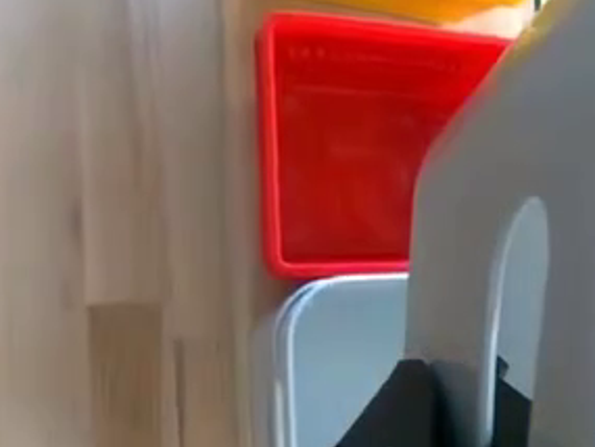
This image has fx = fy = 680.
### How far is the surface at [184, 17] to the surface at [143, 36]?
28 millimeters

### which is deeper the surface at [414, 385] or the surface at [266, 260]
The surface at [266, 260]

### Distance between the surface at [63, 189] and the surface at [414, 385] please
324 millimeters

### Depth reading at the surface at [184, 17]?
415 millimeters

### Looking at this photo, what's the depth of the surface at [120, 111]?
396 millimeters

